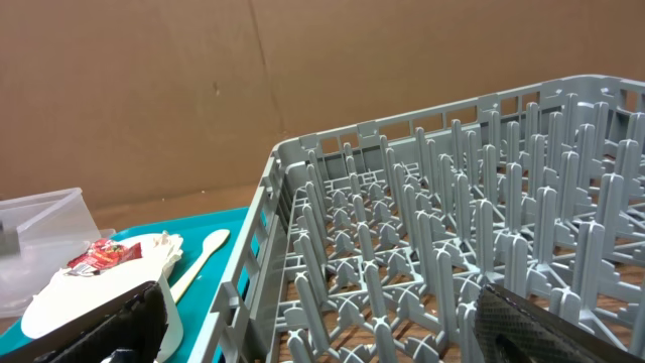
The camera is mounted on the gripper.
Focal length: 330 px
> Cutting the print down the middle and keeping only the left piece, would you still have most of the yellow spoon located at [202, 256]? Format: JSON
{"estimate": "yes"}
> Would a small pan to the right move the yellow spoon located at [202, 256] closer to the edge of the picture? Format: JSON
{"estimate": "yes"}
